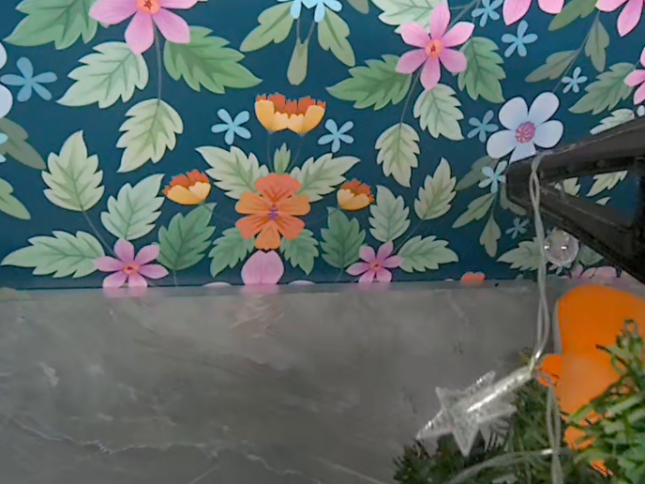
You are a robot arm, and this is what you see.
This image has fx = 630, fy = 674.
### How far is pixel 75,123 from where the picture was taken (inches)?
Around 21.1 in

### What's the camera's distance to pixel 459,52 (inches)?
Around 21.6 in

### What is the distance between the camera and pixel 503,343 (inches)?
Around 26.0 in

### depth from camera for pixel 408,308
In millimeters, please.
Around 674 mm

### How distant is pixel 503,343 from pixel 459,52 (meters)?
Around 0.296 m

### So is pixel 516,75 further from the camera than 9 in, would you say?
Yes

